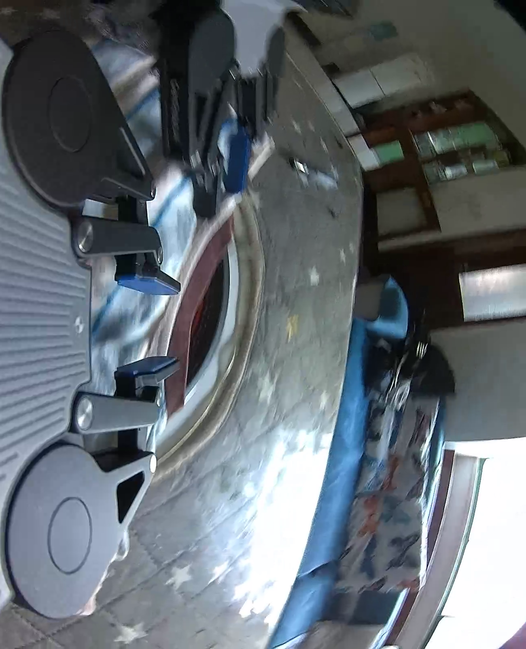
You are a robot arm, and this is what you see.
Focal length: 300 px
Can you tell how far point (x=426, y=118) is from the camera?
3.013 m
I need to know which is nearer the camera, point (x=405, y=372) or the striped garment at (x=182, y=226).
the striped garment at (x=182, y=226)
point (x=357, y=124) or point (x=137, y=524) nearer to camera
point (x=137, y=524)
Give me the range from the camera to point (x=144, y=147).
0.162 m
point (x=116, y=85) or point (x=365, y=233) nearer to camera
point (x=116, y=85)
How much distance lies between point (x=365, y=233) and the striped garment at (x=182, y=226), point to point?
2.811 m
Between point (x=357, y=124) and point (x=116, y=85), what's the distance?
4.657 m
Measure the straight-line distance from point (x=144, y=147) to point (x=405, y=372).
1.413 m
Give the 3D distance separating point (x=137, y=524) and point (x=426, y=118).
5.022 m
